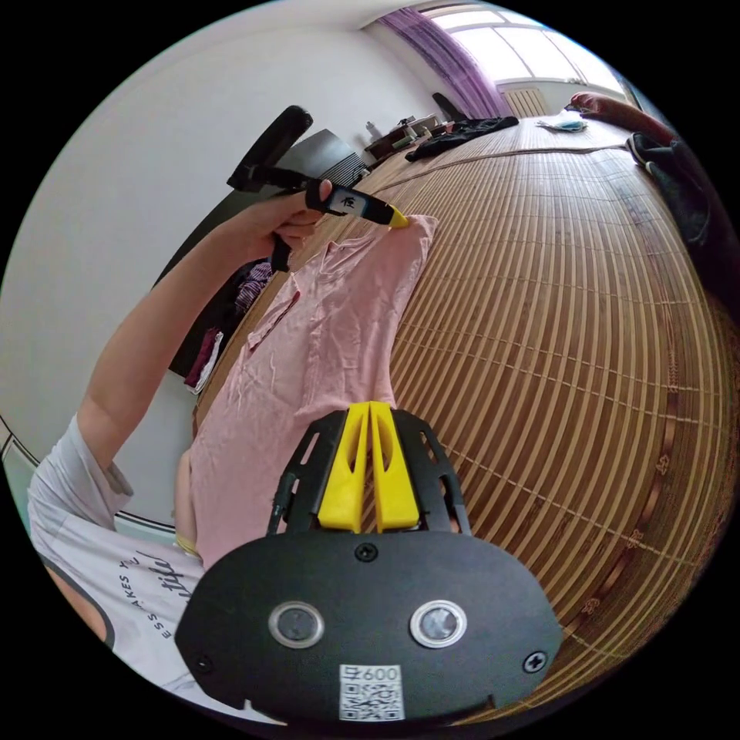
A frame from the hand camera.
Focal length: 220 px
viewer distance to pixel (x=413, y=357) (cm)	23
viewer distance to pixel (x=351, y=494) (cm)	7
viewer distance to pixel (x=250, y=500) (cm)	30
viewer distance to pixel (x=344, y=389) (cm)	27
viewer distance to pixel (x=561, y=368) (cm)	13
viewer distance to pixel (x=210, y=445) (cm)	54
